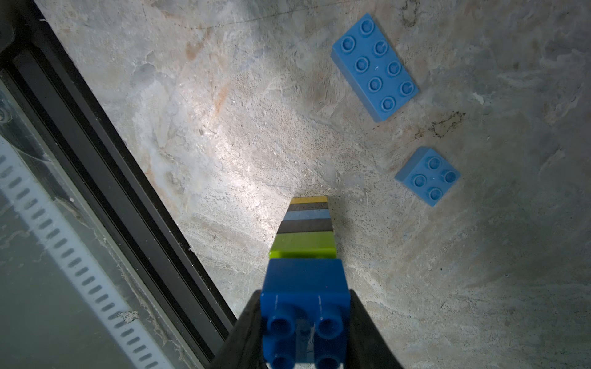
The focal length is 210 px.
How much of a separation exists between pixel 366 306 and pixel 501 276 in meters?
0.130

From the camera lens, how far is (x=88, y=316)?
0.225 m

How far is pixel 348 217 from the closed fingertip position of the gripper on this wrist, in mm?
107

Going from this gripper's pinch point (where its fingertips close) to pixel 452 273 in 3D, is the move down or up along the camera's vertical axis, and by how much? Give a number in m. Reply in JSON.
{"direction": "down", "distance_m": 0.032}

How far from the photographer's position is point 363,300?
210mm

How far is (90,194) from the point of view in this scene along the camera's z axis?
0.197 metres

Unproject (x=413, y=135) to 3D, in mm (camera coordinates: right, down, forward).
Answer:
(94, -36, 174)

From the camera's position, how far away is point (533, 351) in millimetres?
216

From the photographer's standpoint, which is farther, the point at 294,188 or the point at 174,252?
the point at 174,252

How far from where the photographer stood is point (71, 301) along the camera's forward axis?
221 mm

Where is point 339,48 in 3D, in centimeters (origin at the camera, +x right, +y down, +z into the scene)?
(2.7, -8.7, 14.6)

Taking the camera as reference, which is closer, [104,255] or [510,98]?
[510,98]

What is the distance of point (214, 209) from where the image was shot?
0.640ft

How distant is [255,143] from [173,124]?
0.073 meters

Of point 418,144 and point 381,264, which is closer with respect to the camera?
point 418,144

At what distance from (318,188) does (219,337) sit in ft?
0.616

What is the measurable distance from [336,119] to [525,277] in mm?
229

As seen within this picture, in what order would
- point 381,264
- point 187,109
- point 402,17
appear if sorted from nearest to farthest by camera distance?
point 402,17
point 187,109
point 381,264

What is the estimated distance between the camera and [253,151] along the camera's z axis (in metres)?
0.181

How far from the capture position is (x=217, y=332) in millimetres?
223

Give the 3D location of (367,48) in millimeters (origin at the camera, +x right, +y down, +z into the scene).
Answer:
(47, -87, 145)

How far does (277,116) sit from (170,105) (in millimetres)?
91

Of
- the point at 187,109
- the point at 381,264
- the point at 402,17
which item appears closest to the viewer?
the point at 402,17

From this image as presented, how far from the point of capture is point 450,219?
18.8 centimetres

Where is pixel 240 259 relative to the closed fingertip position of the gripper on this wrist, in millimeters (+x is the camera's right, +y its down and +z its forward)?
(-60, 20, 110)

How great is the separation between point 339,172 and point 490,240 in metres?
0.151

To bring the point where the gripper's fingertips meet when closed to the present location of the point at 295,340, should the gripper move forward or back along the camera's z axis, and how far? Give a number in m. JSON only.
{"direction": "back", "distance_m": 0.025}
